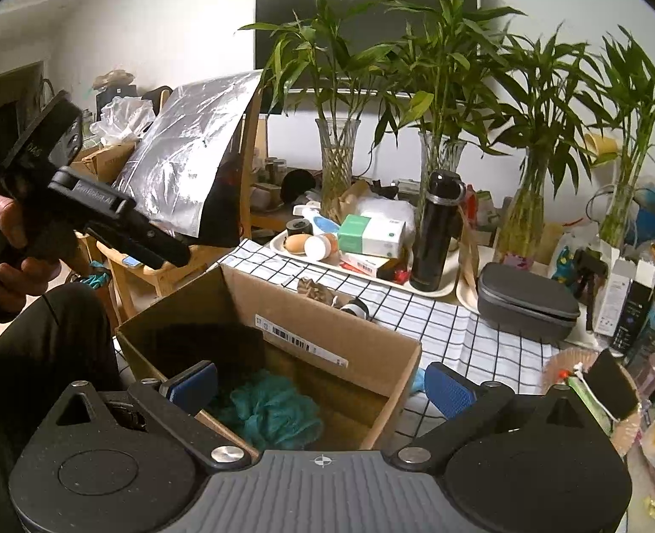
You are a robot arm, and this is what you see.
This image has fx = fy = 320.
Query: Farther one, the surface at (575, 414) or the surface at (445, 144)? Use a full sentence.
Result: Ranking the surface at (575, 414) and the surface at (445, 144) by depth, the farther comes out as the surface at (445, 144).
Query: In this picture, how far from the camera is the surface at (591, 235)? Use a full sentence.
Result: From the viewpoint of this photo, the surface at (591, 235) is 0.552 m away.
Query: depth from camera for the surface at (567, 252)
Use a full sentence.
Result: The image puts the surface at (567, 252) at a depth of 0.559 m.
Query: Who's closer to the camera, the surface at (251, 92) or the surface at (135, 483)? Use a full sentence.
Result: Between the surface at (251, 92) and the surface at (135, 483), the lens is nearest to the surface at (135, 483).
Query: I need to know if the surface at (107, 308) is closer than 1.3 m to the camera. Reply YES or NO.
Result: YES
